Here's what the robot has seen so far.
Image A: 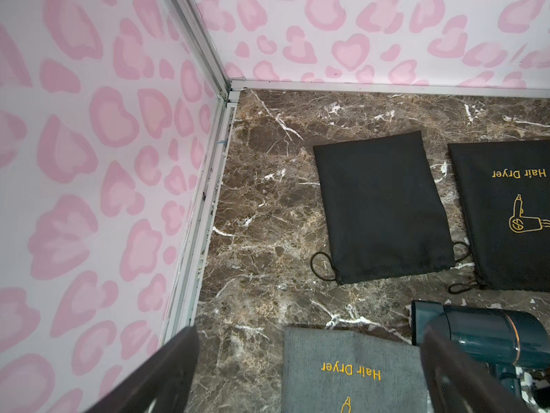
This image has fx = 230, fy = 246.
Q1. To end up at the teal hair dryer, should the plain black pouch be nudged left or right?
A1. right

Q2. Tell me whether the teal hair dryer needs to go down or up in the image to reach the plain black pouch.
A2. up

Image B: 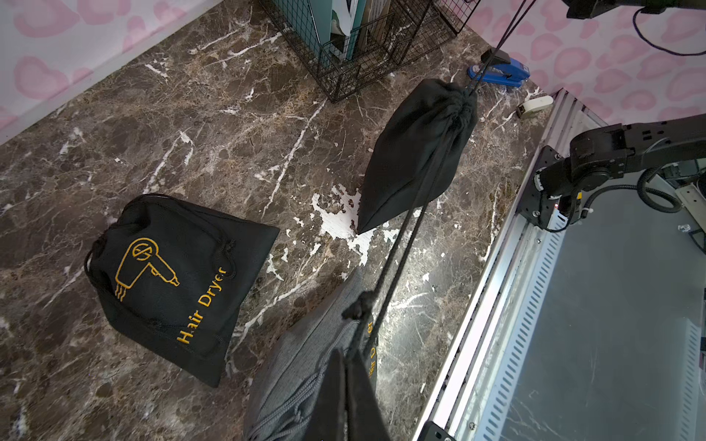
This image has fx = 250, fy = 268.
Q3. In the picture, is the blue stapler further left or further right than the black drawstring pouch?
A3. right

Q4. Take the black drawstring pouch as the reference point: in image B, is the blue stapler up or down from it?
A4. up

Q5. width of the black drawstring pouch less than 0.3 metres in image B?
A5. yes

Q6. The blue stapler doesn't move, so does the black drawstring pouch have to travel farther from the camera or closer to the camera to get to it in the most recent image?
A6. farther

